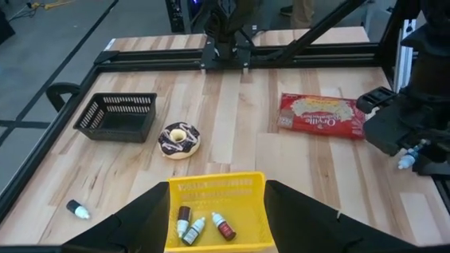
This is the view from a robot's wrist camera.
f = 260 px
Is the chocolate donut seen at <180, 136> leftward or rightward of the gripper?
left

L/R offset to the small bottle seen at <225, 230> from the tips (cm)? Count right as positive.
+3.2

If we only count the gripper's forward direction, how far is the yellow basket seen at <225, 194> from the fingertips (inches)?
11.1

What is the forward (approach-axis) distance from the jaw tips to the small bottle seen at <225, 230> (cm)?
22.3

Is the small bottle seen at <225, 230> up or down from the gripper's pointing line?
down

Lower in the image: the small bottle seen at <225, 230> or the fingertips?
The small bottle seen at <225, 230>.

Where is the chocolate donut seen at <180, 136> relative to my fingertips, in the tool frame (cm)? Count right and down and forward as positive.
-4.4, +10.0, +39.0

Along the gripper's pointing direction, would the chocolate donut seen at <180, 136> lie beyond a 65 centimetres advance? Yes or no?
No.

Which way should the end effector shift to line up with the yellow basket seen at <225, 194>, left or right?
right

